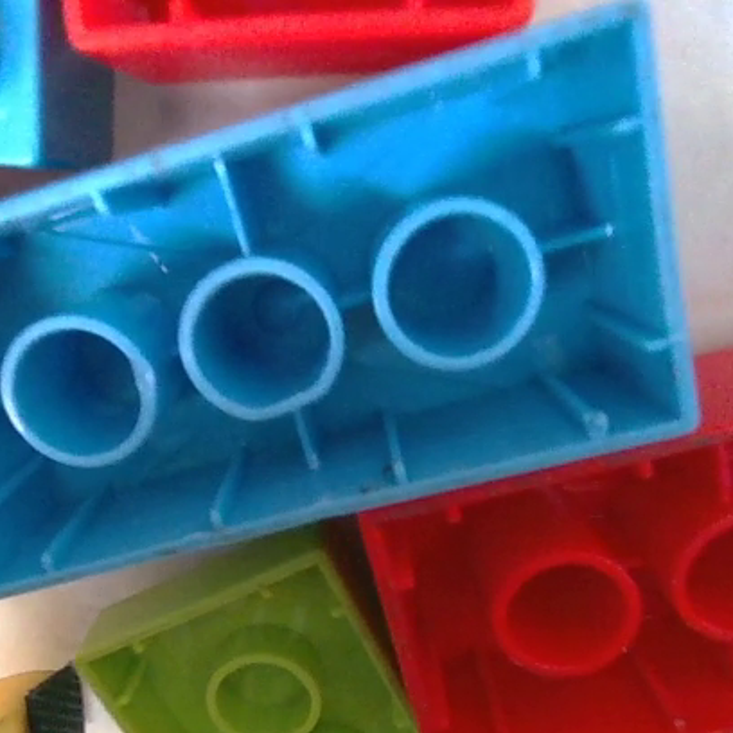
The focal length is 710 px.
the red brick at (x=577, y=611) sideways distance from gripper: 2.6 centimeters to the right
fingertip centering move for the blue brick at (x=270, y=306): 0.4 centimeters to the left, 5.4 centimeters up
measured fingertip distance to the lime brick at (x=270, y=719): 1.2 centimeters
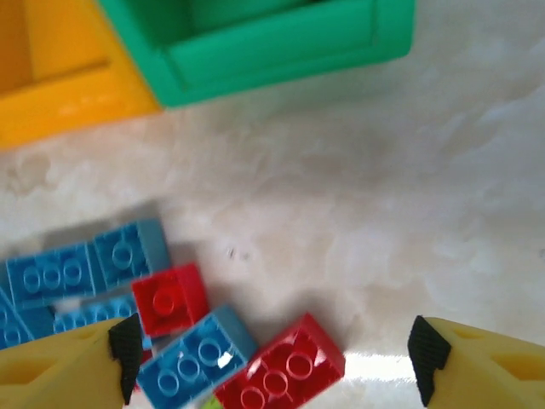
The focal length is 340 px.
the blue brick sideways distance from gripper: 4.2 centimeters to the left
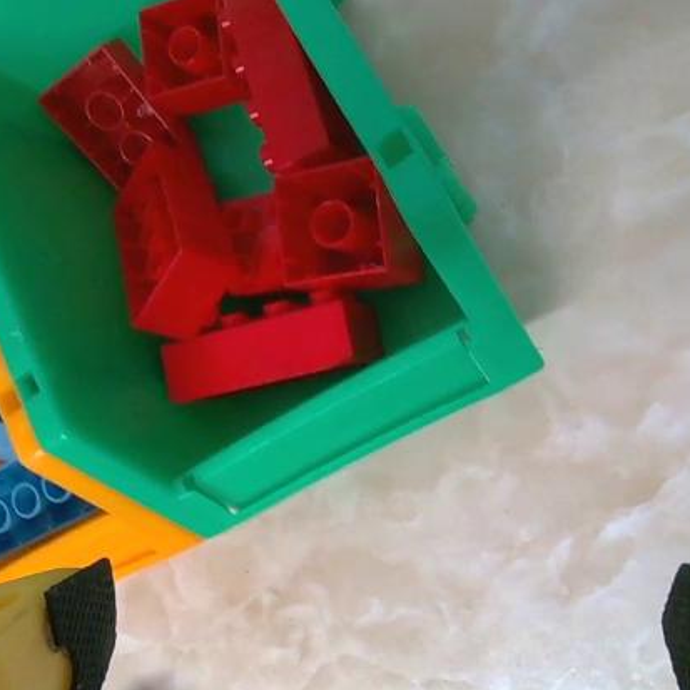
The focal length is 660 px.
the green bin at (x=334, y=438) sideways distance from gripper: 1.4 centimeters to the left
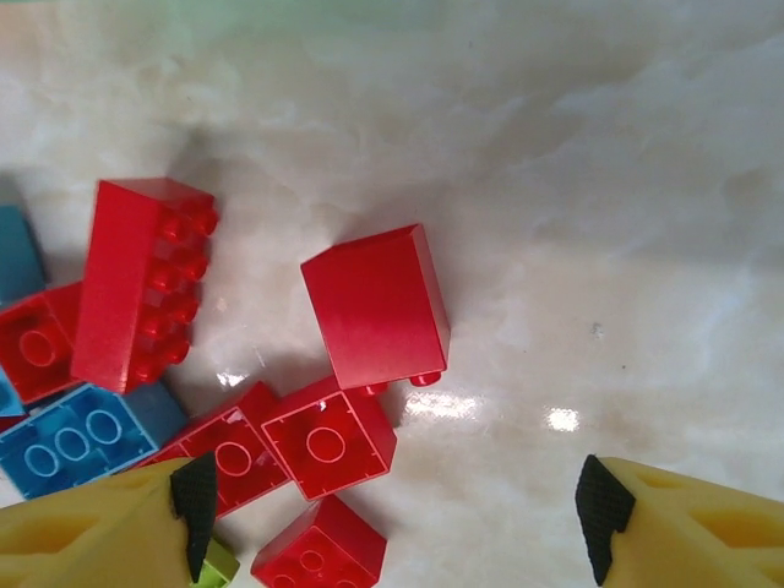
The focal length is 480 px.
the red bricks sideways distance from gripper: 2.2 centimeters to the left
